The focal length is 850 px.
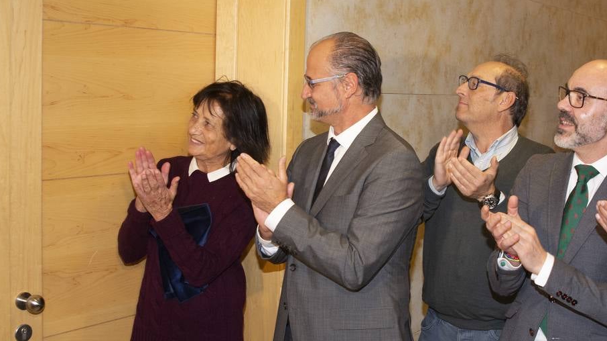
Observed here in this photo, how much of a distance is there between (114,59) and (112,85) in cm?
9

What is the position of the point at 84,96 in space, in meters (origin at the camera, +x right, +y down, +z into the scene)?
(-0.74, -0.25, 2.98)

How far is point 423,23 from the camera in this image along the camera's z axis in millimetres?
3993

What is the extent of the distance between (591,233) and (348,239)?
0.75 m

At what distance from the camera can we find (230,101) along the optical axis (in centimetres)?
311

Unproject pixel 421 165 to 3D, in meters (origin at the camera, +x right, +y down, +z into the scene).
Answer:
(0.40, -0.02, 2.87)

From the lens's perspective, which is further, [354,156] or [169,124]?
[169,124]

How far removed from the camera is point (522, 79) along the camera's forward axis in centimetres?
329

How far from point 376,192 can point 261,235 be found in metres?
0.45

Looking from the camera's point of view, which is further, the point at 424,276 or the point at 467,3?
the point at 467,3

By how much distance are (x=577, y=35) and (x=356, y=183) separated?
335 centimetres

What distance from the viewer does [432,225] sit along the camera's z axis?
327 centimetres

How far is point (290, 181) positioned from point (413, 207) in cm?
50

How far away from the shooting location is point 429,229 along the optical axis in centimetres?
329

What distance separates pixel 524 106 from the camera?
10.8 feet

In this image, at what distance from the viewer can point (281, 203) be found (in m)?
2.63

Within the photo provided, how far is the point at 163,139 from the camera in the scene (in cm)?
328

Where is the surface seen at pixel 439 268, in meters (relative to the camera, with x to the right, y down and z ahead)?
(0.52, 0.37, 3.19)

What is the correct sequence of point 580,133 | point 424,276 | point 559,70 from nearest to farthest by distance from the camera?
point 580,133 → point 424,276 → point 559,70

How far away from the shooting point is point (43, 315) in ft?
9.41

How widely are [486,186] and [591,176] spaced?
356 mm

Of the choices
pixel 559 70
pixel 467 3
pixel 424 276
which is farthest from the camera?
pixel 559 70
